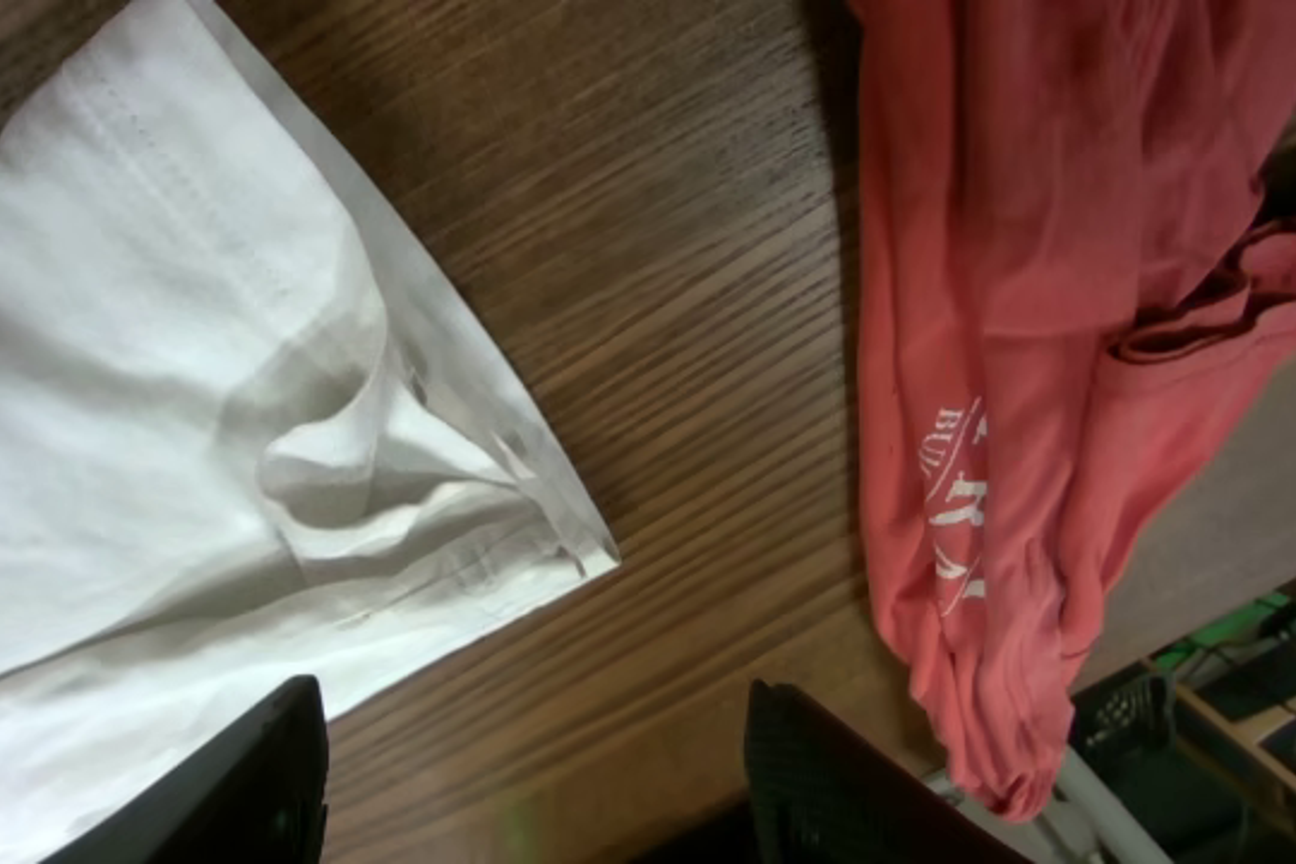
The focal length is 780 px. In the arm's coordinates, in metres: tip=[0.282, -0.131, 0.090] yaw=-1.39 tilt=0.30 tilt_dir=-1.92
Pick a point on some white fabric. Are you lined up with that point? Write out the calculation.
White fabric: at (186, 478)
Spot straight below the gripper: (443, 352)
Offset right in the picture ≈ -0.062 m
Offset up in the picture ≈ -0.026 m
Picture right, in the arm's axes = (cos(yaw), sin(yaw)) = (cos(-1.39), sin(-1.39)) = (0.180, -0.984)
Picture up, in the arm's axes = (-sin(yaw), cos(yaw)) = (0.984, 0.180)
Move = offset right * picture right + offset up * picture up = -0.062 * (0.180, -0.984) + (-0.026) * (0.984, 0.180) = (-0.037, 0.056) m
New position = tip + move = (0.282, -0.131) + (-0.037, 0.056) = (0.245, -0.075) m
Distance to move = sqrt((-0.037)^2 + 0.056^2) = 0.067 m
Lined up (within 0.02 m)? 0.067 >= 0.02, so no
